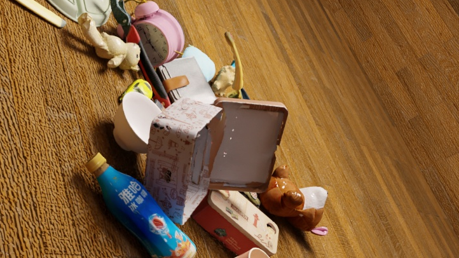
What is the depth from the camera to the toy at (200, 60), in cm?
135.9
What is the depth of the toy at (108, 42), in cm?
110.5
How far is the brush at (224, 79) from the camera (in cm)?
148.6
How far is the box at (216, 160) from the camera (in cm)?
98.7
